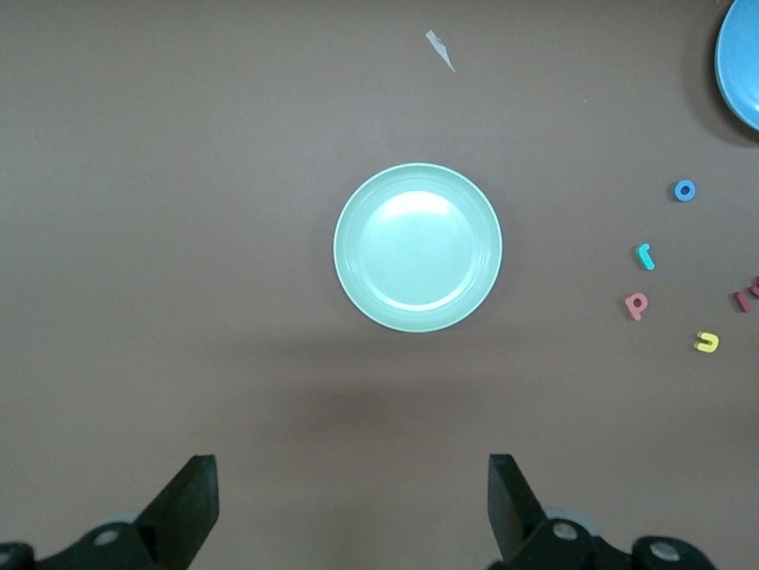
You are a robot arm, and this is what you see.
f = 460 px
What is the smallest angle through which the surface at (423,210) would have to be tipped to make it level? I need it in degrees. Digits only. 0
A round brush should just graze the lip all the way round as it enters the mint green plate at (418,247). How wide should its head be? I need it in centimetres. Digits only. 18.6
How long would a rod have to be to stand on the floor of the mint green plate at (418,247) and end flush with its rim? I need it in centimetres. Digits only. 1.9
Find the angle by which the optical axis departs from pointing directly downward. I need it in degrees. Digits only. 6
